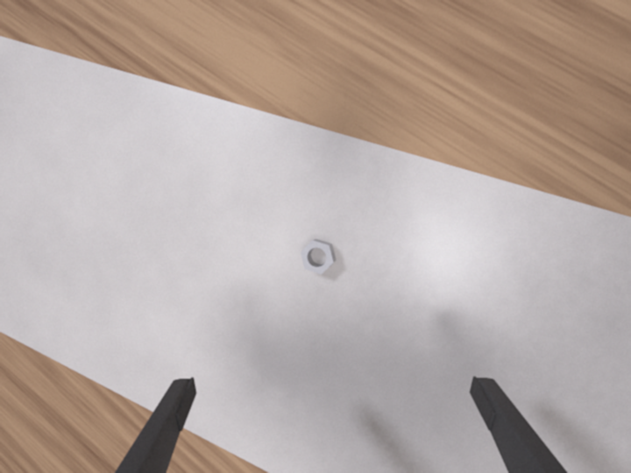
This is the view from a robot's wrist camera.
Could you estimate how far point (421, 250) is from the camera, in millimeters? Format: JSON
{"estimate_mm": 175}
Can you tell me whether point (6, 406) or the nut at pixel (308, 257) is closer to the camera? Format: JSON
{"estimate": "nut at pixel (308, 257)"}
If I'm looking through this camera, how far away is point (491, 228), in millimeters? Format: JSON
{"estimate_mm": 166}
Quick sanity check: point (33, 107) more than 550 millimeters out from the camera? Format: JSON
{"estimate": false}
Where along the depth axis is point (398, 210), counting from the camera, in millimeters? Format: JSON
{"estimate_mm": 176}
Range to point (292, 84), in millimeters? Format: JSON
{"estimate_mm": 184}
